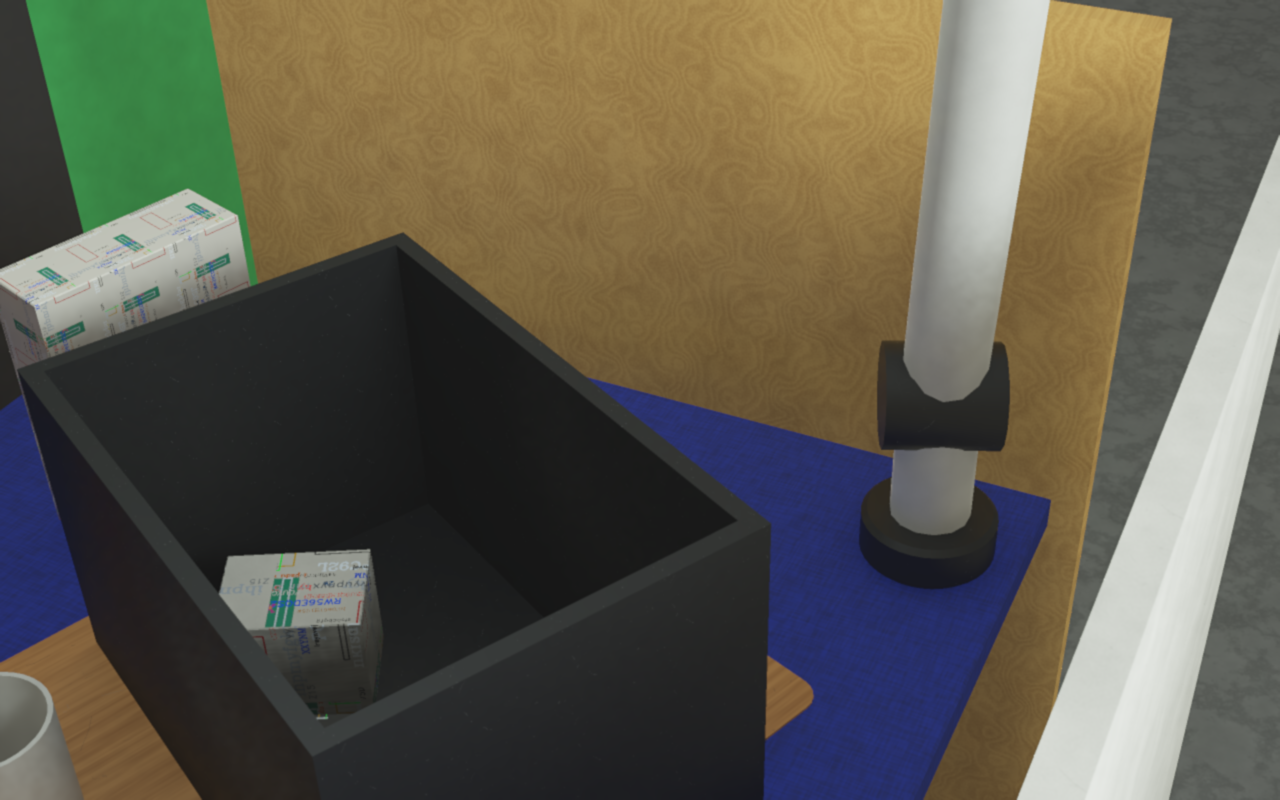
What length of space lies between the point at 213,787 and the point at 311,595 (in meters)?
0.131

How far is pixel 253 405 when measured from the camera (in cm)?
108.4

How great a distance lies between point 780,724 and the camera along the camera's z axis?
1.037 metres

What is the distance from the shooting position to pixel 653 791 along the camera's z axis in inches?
35.51

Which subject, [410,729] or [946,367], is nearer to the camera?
[410,729]

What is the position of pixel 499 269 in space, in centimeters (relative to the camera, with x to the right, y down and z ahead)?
(-12.4, -11.5, 147.4)

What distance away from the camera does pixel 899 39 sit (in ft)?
3.887

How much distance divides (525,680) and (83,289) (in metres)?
0.472

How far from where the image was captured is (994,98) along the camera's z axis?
89.4cm

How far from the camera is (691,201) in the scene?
1.341 meters

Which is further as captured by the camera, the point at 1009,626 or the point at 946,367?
the point at 1009,626

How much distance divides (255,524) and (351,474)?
74mm

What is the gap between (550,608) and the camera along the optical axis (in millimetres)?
1101

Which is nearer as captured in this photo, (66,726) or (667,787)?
(667,787)

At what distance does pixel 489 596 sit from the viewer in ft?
3.724

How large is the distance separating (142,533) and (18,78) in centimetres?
73.3

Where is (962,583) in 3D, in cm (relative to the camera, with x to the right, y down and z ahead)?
(21.9, 12.4, 113.4)

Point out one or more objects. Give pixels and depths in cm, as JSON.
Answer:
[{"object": "box", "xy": [313, 622], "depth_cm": 100.6}]
